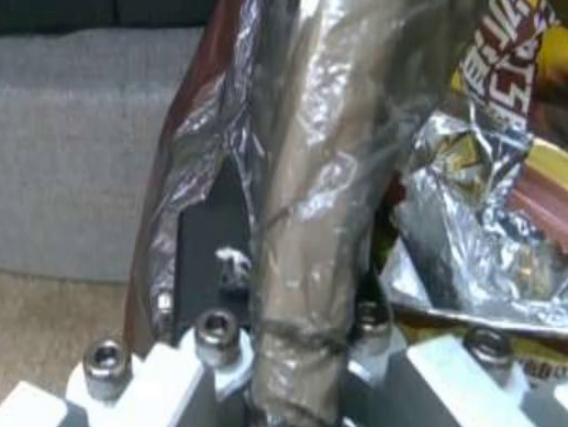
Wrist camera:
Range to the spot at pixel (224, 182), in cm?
About 13.9 cm.
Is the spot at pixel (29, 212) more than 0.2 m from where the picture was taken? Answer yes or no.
Yes.
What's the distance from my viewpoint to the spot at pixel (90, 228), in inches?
About 15.7 in.
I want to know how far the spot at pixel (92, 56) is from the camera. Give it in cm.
About 32.2 cm.
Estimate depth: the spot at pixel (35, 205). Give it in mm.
About 374 mm.
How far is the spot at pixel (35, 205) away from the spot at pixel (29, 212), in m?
About 0.012 m.
